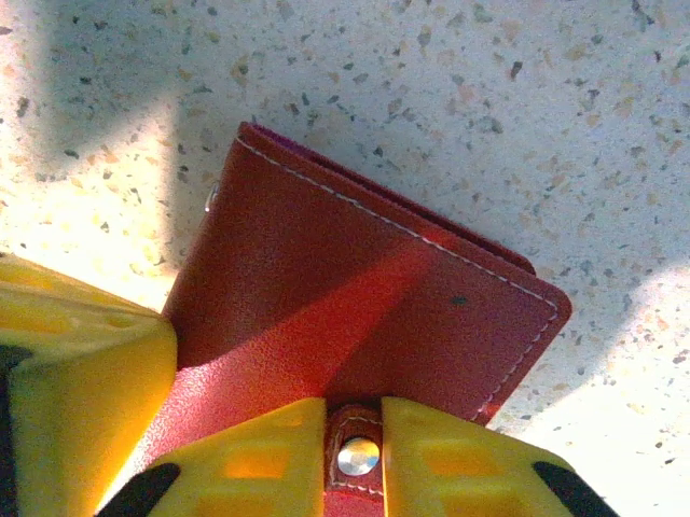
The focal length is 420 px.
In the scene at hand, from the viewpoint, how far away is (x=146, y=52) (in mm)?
86

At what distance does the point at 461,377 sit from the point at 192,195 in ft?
0.23

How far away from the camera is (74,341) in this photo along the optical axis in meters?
0.06

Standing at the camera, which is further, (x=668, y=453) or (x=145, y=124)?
(x=668, y=453)

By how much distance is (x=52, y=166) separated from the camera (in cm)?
9.2

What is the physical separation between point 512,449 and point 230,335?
0.182ft

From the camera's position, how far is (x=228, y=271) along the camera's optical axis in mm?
82

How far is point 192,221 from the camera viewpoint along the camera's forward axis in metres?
0.10

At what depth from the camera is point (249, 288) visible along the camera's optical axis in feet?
0.27

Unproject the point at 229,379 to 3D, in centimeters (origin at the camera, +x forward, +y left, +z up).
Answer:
(8.8, 2.5, -2.4)

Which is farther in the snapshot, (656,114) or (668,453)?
(668,453)

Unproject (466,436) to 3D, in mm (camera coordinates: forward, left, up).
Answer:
(71, -20, -29)

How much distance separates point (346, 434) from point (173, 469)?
1.35 inches

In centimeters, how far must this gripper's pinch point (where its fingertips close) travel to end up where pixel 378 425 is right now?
0.9

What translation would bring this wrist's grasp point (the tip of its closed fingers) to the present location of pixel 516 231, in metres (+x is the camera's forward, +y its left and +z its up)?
(0.005, -0.038, 0.042)

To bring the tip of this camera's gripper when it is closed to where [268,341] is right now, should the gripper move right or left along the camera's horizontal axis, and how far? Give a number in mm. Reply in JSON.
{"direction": "left", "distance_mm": 17}

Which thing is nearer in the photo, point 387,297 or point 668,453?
point 387,297

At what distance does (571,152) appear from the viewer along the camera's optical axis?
0.09 metres

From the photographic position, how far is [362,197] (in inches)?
3.03

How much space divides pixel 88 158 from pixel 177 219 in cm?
2.3

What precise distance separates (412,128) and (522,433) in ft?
0.28

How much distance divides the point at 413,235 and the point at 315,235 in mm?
18

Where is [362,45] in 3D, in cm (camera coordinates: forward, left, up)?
(8.6, -0.3, 4.4)

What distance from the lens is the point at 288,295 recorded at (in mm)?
83

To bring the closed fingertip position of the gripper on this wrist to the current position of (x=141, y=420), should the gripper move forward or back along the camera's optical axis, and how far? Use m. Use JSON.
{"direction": "back", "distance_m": 0.017}
